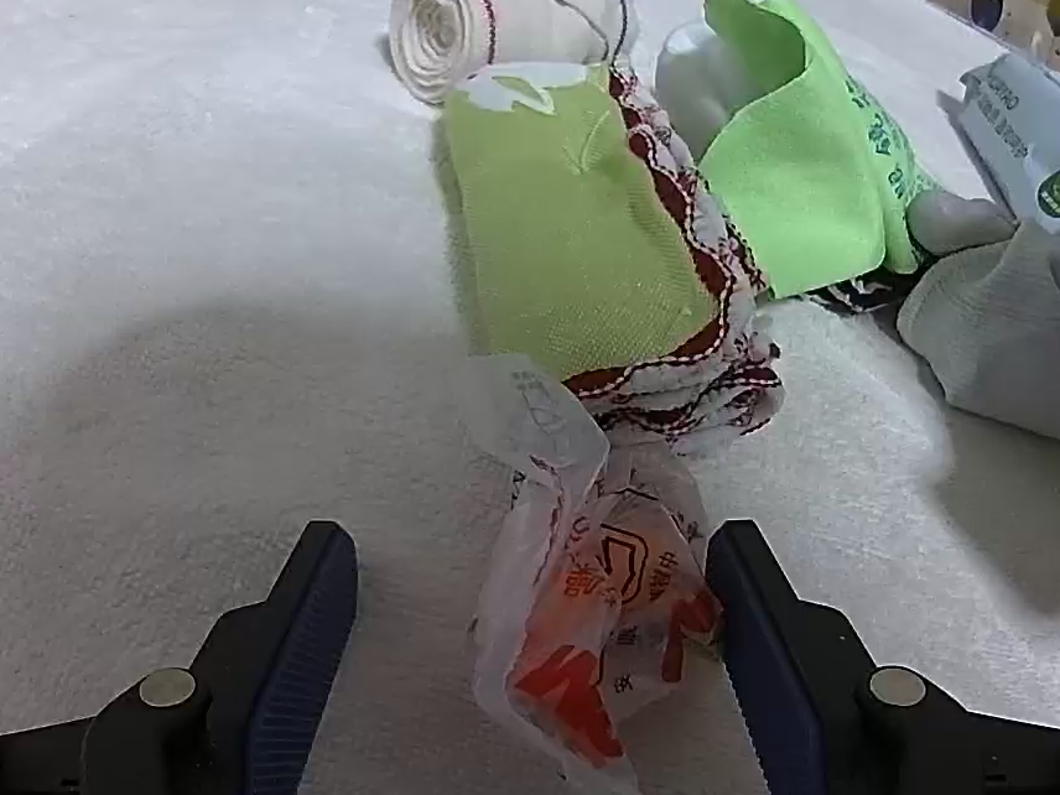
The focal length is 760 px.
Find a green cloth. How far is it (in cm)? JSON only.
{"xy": [588, 280], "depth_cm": 14.1}
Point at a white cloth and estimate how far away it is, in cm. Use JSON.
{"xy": [464, 13], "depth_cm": 19.6}
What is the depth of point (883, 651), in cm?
13.6
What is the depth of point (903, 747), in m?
0.06
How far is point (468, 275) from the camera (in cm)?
17.7
